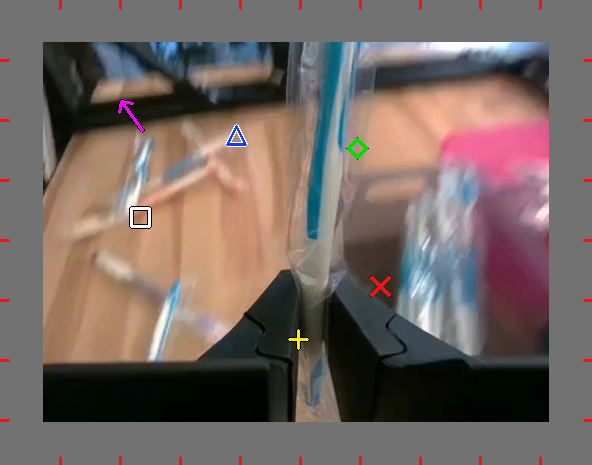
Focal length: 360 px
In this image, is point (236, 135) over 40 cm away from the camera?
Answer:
Yes
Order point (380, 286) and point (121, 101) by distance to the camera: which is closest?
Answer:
point (380, 286)
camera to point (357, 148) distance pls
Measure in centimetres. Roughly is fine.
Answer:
49
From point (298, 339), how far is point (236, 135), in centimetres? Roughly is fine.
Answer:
48
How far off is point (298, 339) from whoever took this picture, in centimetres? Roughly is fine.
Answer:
9
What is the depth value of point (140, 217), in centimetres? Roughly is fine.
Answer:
42
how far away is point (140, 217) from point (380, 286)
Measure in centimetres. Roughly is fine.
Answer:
28
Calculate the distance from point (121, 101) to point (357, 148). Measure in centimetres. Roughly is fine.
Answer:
40
